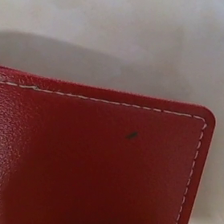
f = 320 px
Q1. Estimate the distance from the camera to the red card holder at (71, 159). Answer in mm. Return JSON.
A1. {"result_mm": 86}

Q2. how far away is pixel (113, 172) from the camera in this shot
Answer in mm. Return JSON.
A2. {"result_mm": 87}

Q3. Give me the direct distance from the red card holder at (71, 159) to pixel (113, 172). Answer in mm. Return JSON.
A3. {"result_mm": 12}

Q4. Checking: how far is pixel (75, 168) from my camera right now? Answer in mm. Return JSON.
A4. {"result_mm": 87}

Q5. Report the point-to-point distance between pixel (180, 148) and pixel (145, 11). Answer in mm. Return JSON.
A5. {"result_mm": 41}

Q6. At what distance from the camera does pixel (145, 11) appear? Answer in mm. Return JSON.
A6. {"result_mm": 95}

Q7. Distance of pixel (180, 148) from the lens? Answer in mm. Return JSON.
A7. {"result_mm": 88}

